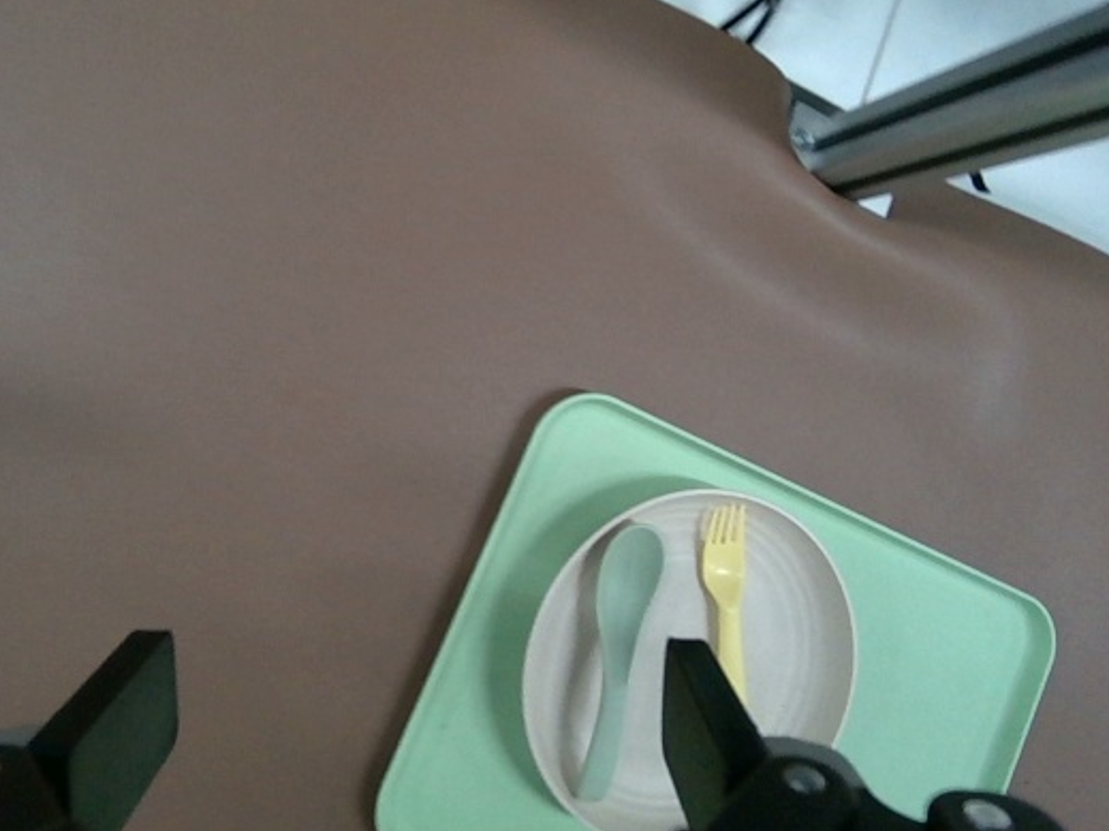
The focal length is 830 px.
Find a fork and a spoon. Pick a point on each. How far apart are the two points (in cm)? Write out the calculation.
Fork: pixel (725, 526), depth ≈ 46.0 cm
Spoon: pixel (633, 558), depth ≈ 44.4 cm
Gap in the image plane ≈ 5.6 cm
Depth gap = 46.0 - 44.4 = 1.6 cm
Straight-line distance = √(gap in the image plane² + depth gap²) = √(5.6² + 1.6²) = 5.8 cm
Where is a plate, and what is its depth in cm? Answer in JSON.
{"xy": [795, 607], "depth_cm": 47.4}
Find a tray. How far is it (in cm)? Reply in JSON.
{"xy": [951, 644], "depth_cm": 50.9}
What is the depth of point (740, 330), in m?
0.477
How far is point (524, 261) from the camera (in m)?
0.446
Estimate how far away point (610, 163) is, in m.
0.457
